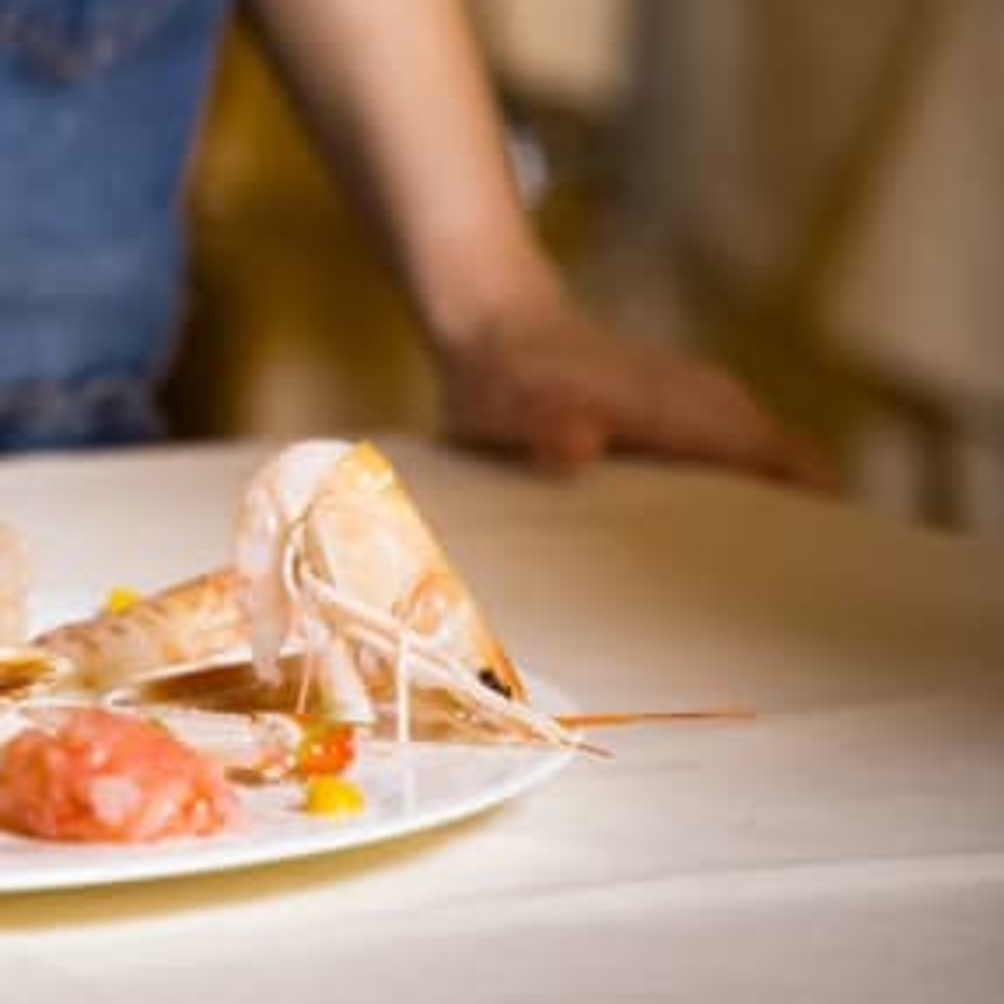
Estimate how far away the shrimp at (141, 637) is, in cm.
108.7
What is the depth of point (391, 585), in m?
1.05
